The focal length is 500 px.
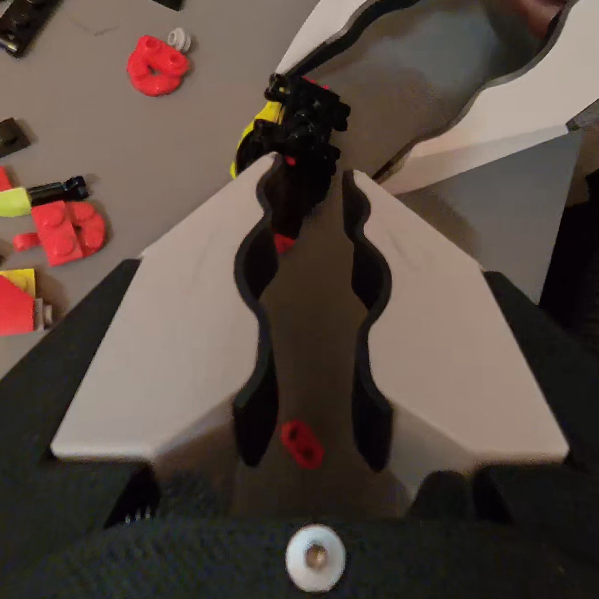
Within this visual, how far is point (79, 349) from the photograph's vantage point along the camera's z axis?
0.082 meters

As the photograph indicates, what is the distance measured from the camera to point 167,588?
0.054 m

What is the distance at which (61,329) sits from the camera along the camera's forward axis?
0.278 feet

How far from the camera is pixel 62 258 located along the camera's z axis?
0.131 meters

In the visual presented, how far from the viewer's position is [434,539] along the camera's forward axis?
0.184 feet

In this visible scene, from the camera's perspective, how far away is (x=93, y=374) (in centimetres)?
7.8

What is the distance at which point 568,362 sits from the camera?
7.7 centimetres

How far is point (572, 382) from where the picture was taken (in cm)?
7.4

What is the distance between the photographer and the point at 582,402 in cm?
7.2
